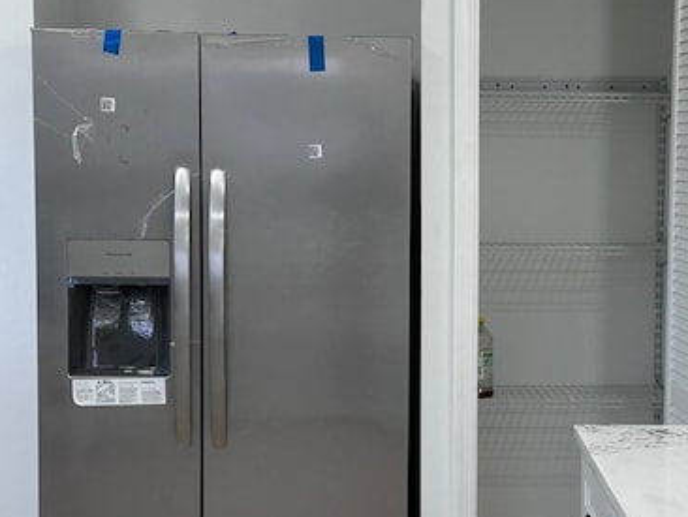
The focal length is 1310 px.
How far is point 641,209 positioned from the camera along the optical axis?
3.99 m

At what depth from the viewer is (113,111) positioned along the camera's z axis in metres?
3.22

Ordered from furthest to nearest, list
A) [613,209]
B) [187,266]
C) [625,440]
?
[613,209], [187,266], [625,440]

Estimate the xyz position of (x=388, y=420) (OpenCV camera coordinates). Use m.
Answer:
(0.11, 0.41, 3.28)

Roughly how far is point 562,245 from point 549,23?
2.23ft

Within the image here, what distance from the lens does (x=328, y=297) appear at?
326 centimetres

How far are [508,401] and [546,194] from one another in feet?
2.16

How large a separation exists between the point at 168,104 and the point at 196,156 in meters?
0.14

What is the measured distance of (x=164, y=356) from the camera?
3.28 m

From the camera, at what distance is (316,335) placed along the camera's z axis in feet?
10.7

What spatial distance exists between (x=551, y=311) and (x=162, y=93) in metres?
1.47

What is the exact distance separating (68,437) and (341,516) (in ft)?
2.30

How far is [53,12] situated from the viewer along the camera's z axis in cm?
368

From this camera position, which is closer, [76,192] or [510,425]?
[76,192]

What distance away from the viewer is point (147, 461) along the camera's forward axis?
129 inches

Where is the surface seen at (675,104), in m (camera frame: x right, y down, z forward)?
(0.86, -0.40, 3.33)

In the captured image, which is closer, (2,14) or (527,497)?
(2,14)

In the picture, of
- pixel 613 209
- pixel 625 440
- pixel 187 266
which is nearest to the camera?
pixel 625 440

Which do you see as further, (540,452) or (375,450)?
(540,452)

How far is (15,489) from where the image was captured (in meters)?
3.52

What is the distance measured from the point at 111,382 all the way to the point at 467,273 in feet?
3.02

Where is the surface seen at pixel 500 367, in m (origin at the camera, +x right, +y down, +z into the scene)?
(0.49, 0.34, 4.07)

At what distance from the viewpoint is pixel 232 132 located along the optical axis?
3.23m
